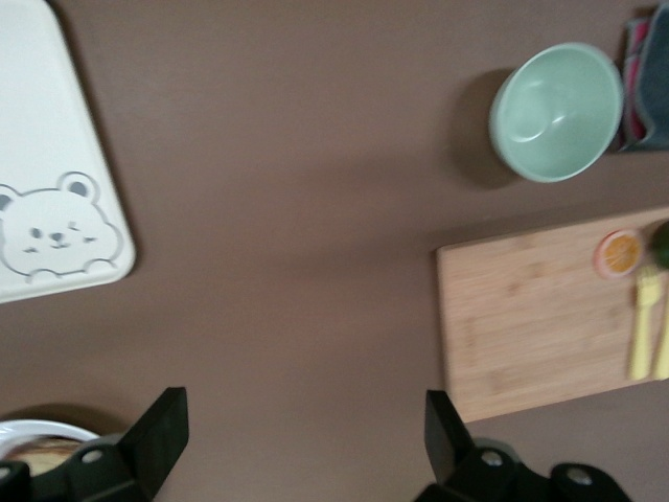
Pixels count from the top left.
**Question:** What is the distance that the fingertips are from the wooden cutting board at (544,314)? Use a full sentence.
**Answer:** The Euclidean distance from the gripper fingertips to the wooden cutting board at (544,314) is 41.3 cm.

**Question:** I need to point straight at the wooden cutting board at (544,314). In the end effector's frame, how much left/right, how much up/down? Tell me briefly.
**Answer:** Move the gripper 26.3 cm right and 5.1 cm down.

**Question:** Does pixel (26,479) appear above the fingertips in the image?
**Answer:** No.

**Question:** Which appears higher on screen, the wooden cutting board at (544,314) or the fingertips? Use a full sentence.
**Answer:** In the frame, the wooden cutting board at (544,314) appears higher than the fingertips.

